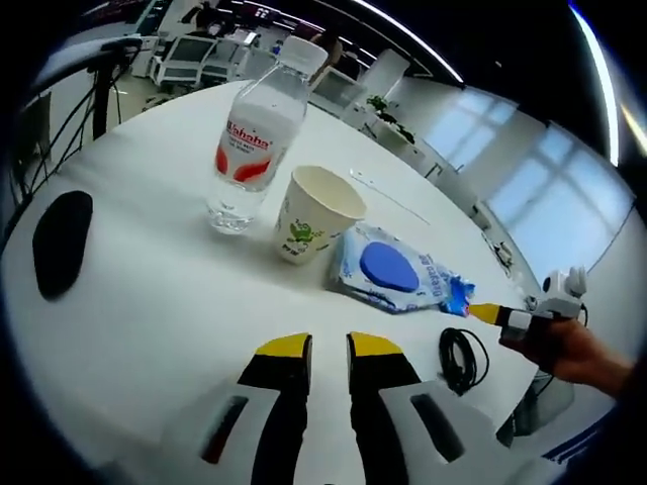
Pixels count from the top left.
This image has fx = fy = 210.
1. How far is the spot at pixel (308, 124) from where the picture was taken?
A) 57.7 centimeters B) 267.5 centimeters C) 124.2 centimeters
A
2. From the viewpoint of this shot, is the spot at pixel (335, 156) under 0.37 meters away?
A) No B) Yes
A
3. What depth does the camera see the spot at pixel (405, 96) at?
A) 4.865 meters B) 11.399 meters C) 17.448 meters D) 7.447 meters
A
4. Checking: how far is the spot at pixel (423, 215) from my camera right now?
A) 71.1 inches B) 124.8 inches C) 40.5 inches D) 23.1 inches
D
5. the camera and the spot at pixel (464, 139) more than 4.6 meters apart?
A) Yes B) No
B
